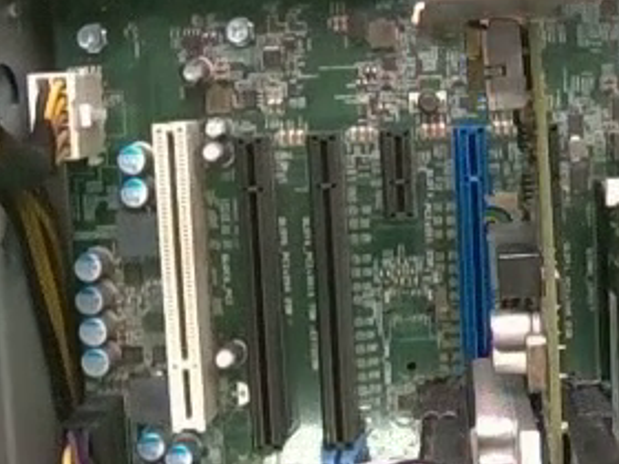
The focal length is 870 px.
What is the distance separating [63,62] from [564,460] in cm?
18.6

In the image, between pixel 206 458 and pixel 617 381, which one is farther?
pixel 206 458

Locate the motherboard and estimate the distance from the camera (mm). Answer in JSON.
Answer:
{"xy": [394, 82], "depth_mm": 245}

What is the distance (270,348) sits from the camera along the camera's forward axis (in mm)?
259

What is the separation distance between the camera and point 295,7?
24.6 cm

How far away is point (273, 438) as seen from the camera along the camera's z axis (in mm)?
263

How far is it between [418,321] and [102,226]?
9.5 cm

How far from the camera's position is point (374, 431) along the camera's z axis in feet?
0.852

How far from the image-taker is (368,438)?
0.260 metres

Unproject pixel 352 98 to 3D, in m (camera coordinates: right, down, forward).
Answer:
(0.012, -0.038, 0.247)

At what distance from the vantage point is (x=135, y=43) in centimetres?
25.3

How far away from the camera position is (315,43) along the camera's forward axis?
24.7cm

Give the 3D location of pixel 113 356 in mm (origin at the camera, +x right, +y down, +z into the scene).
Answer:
(-54, 35, 266)

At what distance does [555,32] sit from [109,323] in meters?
0.152

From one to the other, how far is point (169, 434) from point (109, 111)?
94mm

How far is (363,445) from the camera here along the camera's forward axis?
26.0 centimetres

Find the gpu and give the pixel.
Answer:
(540, 270)

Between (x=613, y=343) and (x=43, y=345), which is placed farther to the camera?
(x=43, y=345)

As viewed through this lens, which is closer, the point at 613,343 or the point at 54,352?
the point at 613,343
